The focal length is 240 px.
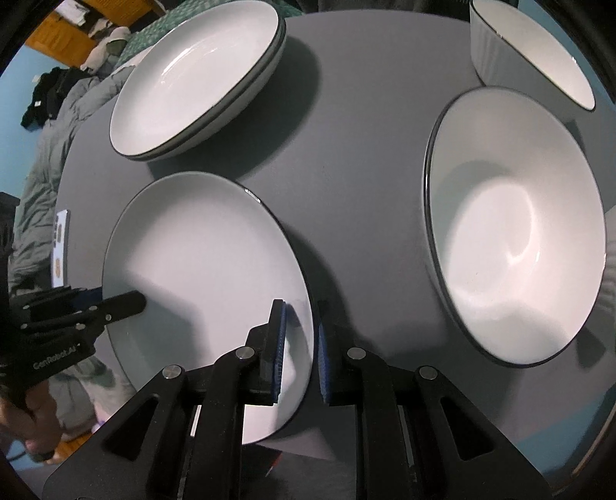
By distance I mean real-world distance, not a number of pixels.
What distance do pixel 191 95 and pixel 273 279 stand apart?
159 mm

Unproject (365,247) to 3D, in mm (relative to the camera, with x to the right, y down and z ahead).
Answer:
(34, -1, 118)

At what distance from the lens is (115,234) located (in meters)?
0.123

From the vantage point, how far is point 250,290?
0.126m

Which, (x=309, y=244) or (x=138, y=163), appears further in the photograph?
(x=138, y=163)

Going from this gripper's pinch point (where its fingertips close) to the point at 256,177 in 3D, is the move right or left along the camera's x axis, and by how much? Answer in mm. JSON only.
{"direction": "left", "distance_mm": 26}

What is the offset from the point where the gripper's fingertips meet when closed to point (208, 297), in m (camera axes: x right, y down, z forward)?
(-0.056, -0.007, 0.005)

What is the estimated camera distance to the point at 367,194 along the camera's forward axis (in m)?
0.119

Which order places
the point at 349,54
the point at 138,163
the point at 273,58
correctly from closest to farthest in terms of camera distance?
1. the point at 273,58
2. the point at 349,54
3. the point at 138,163

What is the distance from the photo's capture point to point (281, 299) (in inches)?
4.45

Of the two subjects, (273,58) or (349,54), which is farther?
(349,54)

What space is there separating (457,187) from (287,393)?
143 millimetres

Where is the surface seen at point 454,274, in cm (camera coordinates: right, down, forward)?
(8.1, 1.3, 10.4)

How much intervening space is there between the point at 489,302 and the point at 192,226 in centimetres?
17.6

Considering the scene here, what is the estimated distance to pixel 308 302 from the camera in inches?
4.00

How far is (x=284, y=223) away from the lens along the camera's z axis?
12.9cm

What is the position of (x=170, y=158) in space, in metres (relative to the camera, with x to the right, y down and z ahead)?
(-0.101, -0.072, 0.158)

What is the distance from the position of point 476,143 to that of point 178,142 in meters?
0.176

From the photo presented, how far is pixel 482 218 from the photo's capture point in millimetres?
102

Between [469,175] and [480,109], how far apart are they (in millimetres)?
53

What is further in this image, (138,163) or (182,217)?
(138,163)

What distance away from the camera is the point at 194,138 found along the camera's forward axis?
4.70 inches

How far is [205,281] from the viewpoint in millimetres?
133

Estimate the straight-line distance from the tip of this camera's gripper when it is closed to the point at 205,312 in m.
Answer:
0.059

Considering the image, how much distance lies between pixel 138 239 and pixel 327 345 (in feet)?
0.444

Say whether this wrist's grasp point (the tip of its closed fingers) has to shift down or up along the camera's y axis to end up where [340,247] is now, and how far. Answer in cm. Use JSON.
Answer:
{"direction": "up", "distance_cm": 3.8}

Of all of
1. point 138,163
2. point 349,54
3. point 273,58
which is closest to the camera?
point 273,58
